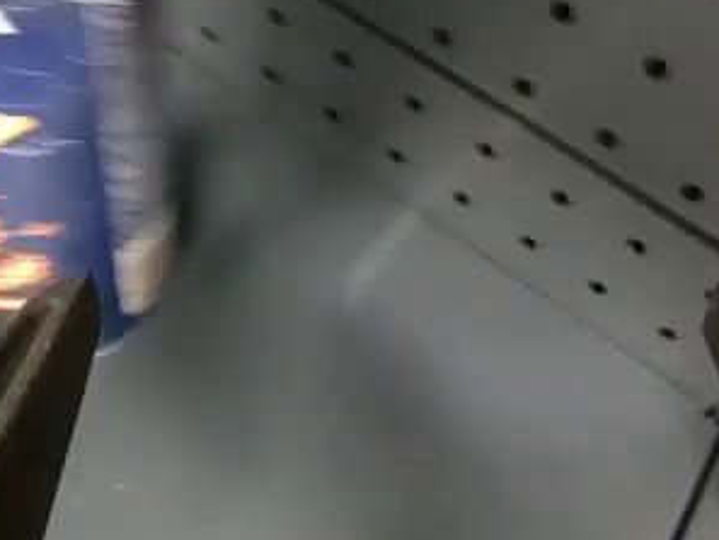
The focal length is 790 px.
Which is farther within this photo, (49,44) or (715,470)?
(715,470)

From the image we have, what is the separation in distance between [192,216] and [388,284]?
2.68 inches

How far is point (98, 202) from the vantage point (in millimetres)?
167

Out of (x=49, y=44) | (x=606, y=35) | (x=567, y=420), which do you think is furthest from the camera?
(x=567, y=420)

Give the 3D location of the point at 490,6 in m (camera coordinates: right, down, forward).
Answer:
(0.034, -0.068, 0.209)

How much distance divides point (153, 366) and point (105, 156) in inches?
3.62

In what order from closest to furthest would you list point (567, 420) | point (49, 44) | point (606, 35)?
1. point (49, 44)
2. point (606, 35)
3. point (567, 420)

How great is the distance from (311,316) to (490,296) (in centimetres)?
6.0

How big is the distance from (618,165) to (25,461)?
177 millimetres

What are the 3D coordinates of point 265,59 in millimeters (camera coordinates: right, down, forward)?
(-31, -69, 266)

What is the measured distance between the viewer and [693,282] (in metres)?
0.230

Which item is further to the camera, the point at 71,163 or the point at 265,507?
the point at 265,507

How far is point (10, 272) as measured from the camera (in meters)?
0.179

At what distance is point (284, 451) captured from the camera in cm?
22.7

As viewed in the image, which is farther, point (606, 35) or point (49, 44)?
point (606, 35)

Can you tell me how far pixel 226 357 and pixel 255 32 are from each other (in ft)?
0.345

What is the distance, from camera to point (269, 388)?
0.772ft

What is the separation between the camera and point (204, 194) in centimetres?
26.6

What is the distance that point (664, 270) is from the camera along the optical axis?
235 mm

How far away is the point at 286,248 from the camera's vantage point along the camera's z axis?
0.260 m

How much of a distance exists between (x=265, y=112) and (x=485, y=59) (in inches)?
3.63

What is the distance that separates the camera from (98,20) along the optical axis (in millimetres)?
132

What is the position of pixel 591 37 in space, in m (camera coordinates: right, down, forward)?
(0.057, -0.057, 0.198)
